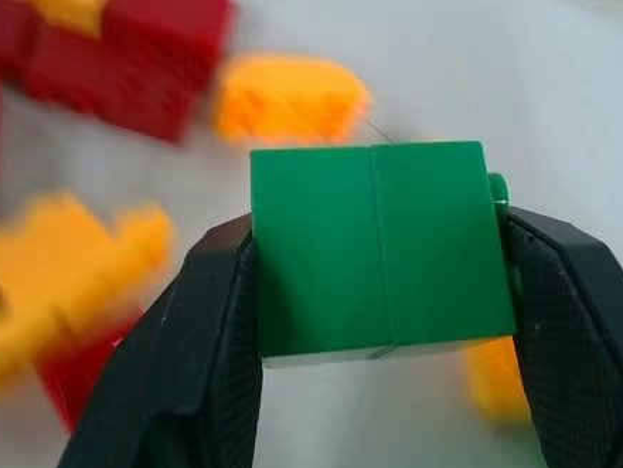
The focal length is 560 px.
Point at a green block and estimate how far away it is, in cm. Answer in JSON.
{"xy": [380, 244], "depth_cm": 9.0}
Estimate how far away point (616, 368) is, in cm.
6.1
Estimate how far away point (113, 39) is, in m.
0.20
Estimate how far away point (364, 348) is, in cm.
8.4
